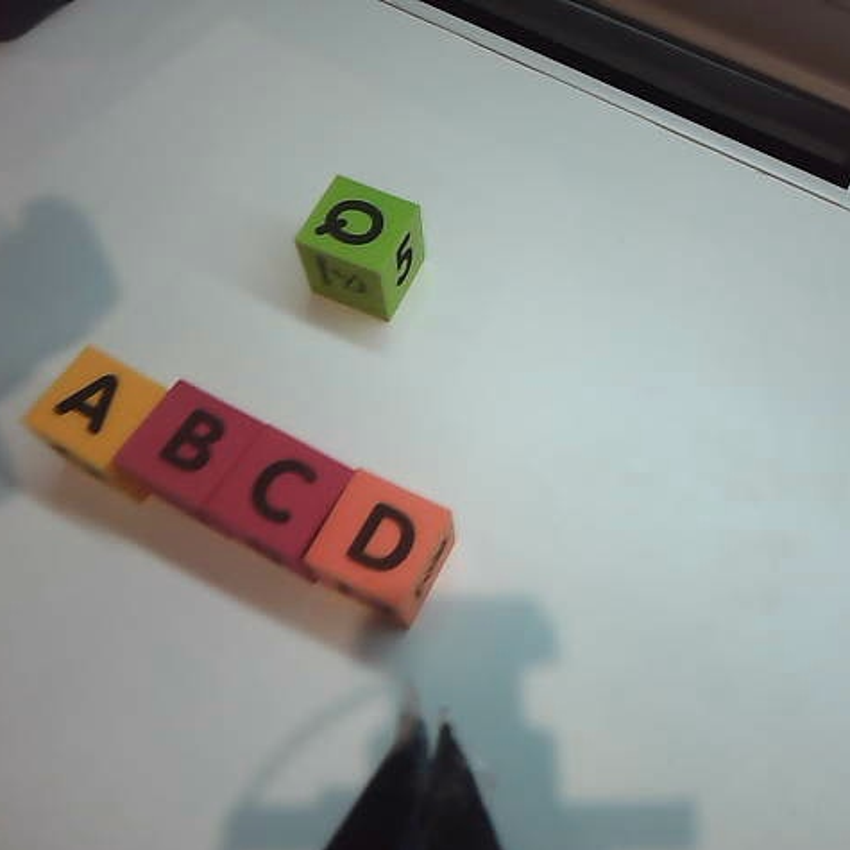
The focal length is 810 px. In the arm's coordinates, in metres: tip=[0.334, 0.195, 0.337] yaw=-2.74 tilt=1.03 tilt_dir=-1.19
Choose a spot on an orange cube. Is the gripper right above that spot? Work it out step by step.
Orange cube: at (383, 539)
Going straight down, the gripper lands at: (466, 825)
Error right in the picture ≈ -0.042 m
Error up in the picture ≈ 0.114 m
Picture right, in the arm's axes = (cos(yaw), sin(yaw)) = (cos(-2.74), sin(-2.74)) = (-0.920, -0.391)
Picture up, in the arm's axes = (-sin(yaw), cos(yaw)) = (0.391, -0.920)
Move = error right × picture right + error up × picture up = -0.042 × (-0.920, -0.391) + 0.114 × (0.391, -0.920) = (0.083, -0.088) m
Target = tip + move = (0.334, 0.195) + (0.083, -0.088) = (0.417, 0.107) m
Length of the move = √(0.083² + (-0.088)²) = 0.121 m
Lined up (within 0.02 m)? 0.121 ≥ 0.02, so no
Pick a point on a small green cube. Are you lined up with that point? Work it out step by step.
Small green cube: at (362, 244)
Going straight down, the gripper lands at: (466, 825)
Error right in the picture ≈ -0.067 m
Error up in the picture ≈ 0.278 m
Picture right, in the arm's axes = (cos(yaw), sin(yaw)) = (cos(-2.74), sin(-2.74)) = (-0.920, -0.391)
Picture up, in the arm's axes = (-sin(yaw), cos(yaw)) = (0.391, -0.920)
Move = error right × picture right + error up × picture up = -0.067 × (-0.920, -0.391) + 0.278 × (0.391, -0.920) = (0.170, -0.230) m
Target = tip + move = (0.334, 0.195) + (0.170, -0.230) = (0.504, -0.035) m
Length of the move = √(0.170² + (-0.230)²) = 0.286 m
Lined up (within 0.02 m)? 0.286 ≥ 0.02, so no
